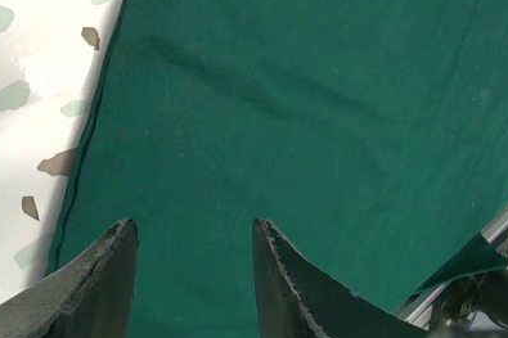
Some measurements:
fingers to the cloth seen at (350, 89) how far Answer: 18.8 cm.
